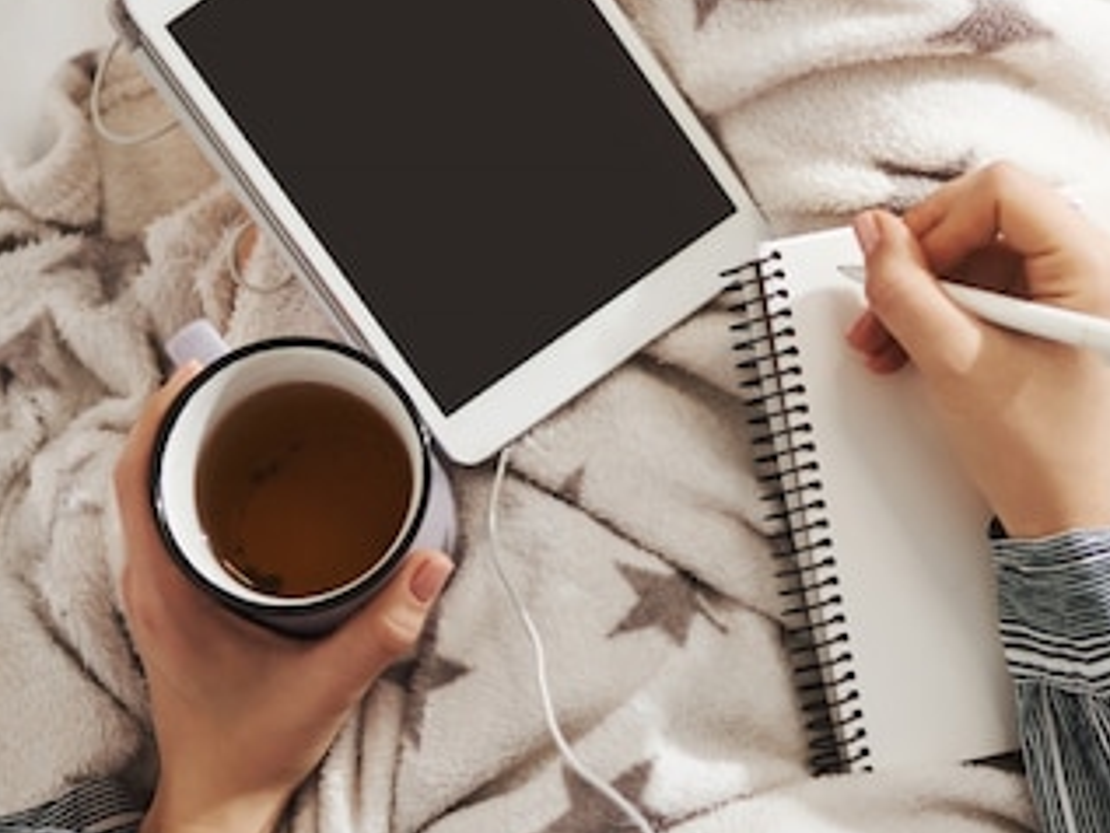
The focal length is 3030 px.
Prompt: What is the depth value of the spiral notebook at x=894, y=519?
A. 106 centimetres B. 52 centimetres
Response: A

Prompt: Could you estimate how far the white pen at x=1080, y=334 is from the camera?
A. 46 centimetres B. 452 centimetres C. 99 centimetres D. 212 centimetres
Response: C

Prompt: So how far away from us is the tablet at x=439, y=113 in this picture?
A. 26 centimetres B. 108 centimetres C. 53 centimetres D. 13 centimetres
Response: B

